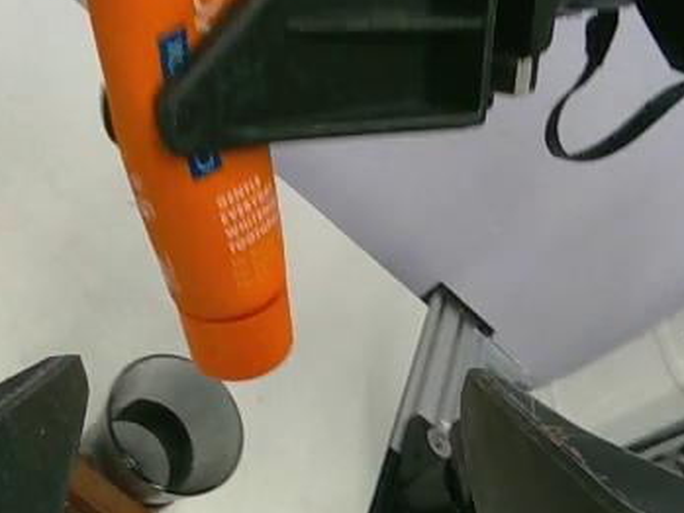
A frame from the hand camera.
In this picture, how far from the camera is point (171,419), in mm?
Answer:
463 mm
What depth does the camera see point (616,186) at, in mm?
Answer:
798 mm
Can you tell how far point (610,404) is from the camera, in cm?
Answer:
53.4 cm
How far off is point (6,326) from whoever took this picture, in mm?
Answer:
530 mm
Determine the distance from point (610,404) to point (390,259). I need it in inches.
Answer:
16.2 in
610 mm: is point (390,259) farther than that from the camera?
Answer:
yes
